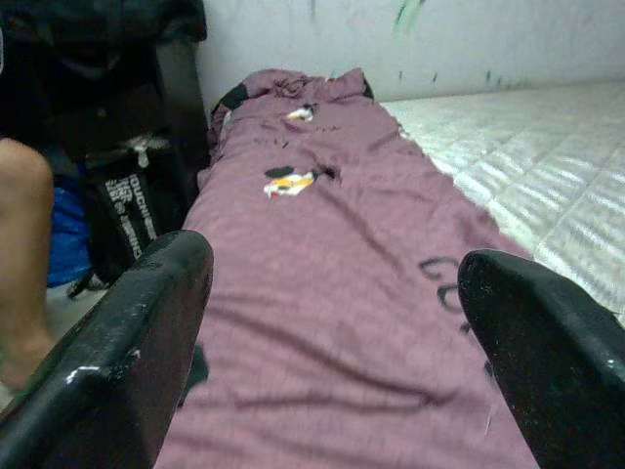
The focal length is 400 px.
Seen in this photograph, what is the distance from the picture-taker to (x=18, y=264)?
761 mm

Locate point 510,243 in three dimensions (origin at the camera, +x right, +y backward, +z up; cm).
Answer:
(21.1, -42.8, -1.0)

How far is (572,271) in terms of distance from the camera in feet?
1.39

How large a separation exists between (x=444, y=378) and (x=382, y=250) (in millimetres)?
188

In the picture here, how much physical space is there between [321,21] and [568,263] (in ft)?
3.66

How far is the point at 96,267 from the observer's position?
3.813 ft

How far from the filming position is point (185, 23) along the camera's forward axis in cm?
92.5

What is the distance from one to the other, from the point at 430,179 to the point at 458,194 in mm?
65

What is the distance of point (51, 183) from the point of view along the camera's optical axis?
77.7 cm

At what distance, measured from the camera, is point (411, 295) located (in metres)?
0.37

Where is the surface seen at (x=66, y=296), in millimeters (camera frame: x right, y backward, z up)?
(-732, -1162, -183)

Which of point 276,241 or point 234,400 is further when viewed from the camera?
point 276,241

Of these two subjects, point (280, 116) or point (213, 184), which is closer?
point (213, 184)

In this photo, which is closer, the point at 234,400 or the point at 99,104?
the point at 234,400

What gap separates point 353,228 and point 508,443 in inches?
12.47

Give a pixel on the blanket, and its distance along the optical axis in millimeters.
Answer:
(332, 254), 452 millimeters

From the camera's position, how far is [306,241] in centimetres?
48.6

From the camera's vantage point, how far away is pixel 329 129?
3.048ft
